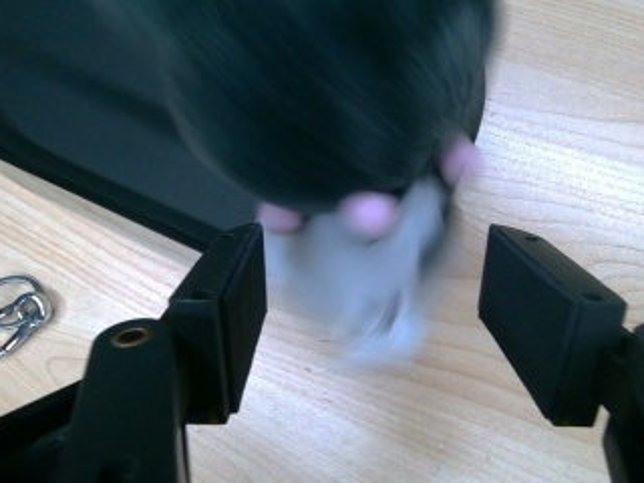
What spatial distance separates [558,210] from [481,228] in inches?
1.33

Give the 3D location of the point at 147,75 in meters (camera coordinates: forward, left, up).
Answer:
(0.234, 0.092, 0.088)

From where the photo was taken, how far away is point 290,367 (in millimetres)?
207

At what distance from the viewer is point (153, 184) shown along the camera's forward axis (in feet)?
0.751

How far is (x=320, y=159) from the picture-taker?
0.323 ft

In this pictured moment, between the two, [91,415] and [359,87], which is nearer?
[91,415]

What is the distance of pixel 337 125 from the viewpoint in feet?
0.303

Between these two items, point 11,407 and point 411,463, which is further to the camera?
point 11,407

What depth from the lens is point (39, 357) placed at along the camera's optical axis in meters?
0.235

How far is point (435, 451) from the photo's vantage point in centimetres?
19.1

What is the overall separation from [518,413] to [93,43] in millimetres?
285

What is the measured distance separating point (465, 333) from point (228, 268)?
0.457ft

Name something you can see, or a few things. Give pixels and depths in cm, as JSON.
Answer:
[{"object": "dangling plush", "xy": [355, 151], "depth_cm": 9.7}, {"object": "tray", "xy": [41, 111], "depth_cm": 24.7}]

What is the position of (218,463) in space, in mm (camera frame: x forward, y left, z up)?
(210, 50, -107)

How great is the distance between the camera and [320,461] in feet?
0.658

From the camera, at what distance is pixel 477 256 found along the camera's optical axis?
194 mm

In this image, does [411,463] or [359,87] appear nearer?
[359,87]

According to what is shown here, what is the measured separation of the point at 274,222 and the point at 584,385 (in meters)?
0.102
